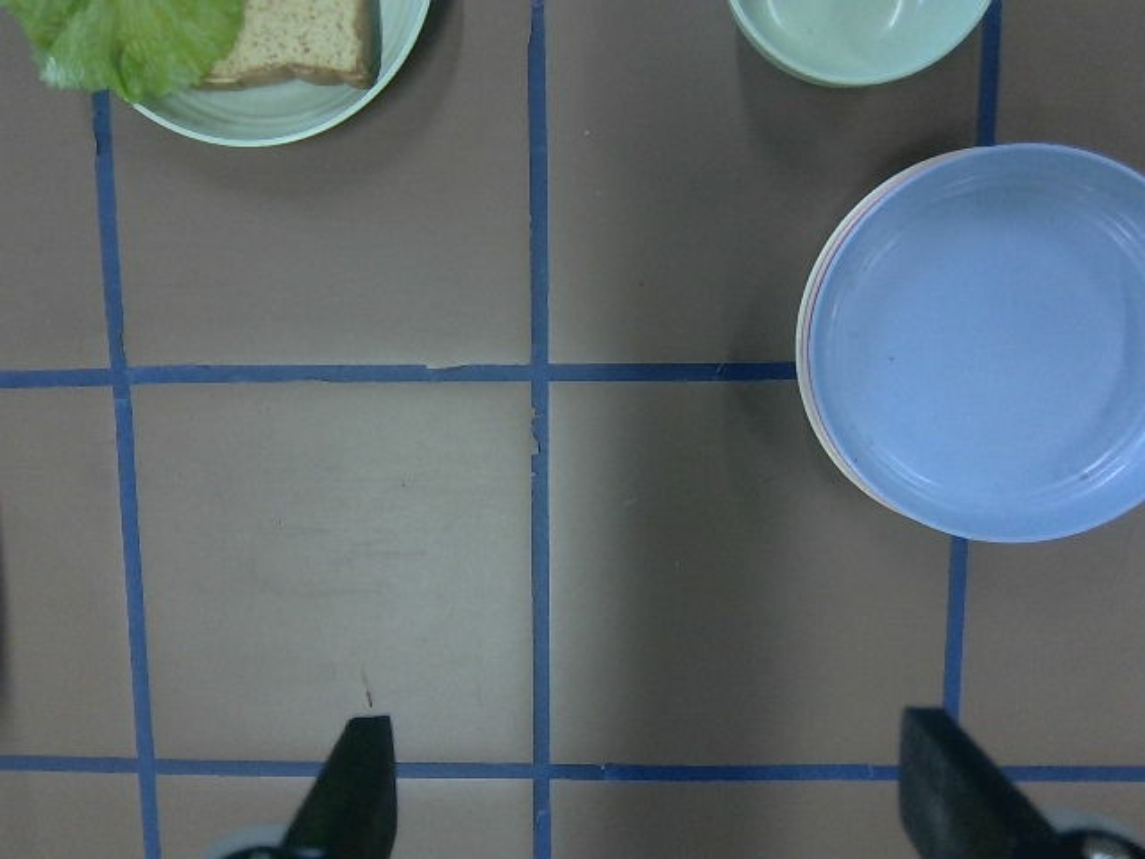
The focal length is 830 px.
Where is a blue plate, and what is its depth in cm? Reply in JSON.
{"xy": [975, 371], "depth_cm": 45.7}
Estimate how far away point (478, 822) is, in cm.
50.7
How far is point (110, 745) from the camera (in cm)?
50.9
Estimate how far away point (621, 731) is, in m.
0.497
